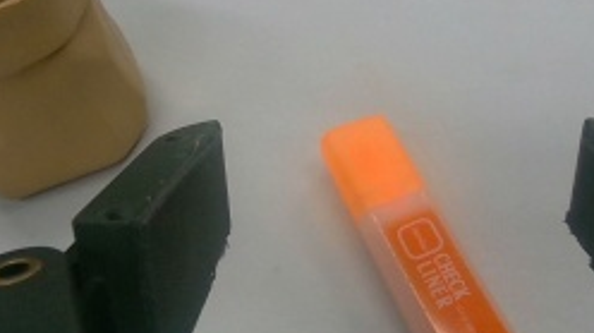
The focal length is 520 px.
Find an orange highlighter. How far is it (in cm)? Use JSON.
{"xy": [432, 267], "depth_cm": 15.4}
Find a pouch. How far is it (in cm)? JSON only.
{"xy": [3, 73], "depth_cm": 14.9}
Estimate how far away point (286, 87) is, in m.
0.225
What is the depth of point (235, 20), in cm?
25.4
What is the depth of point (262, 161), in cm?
20.1
